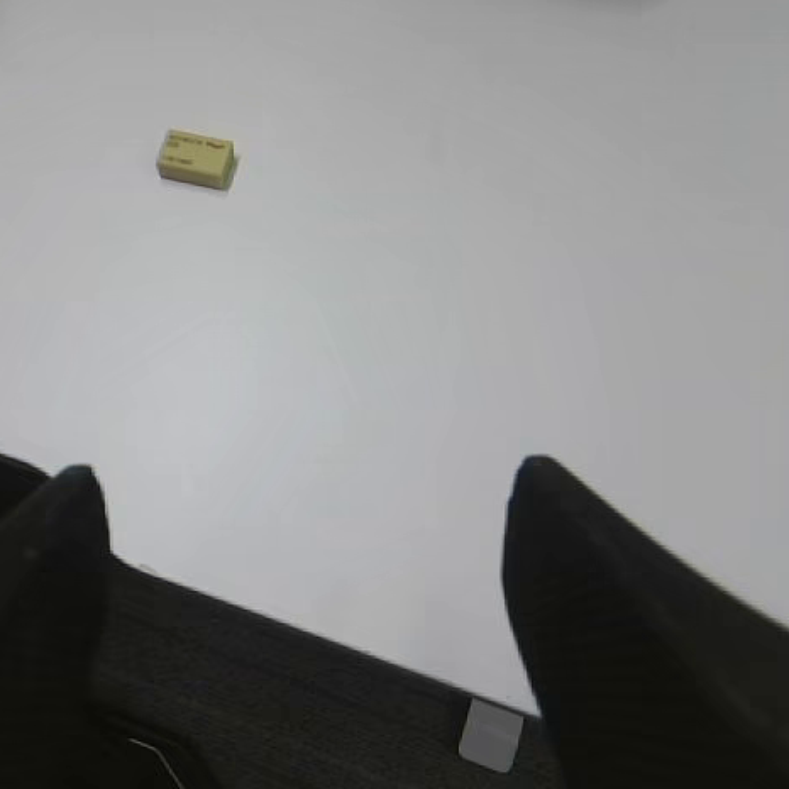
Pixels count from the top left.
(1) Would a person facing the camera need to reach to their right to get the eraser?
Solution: Yes.
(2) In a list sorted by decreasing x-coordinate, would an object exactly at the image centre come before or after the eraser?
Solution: Before.
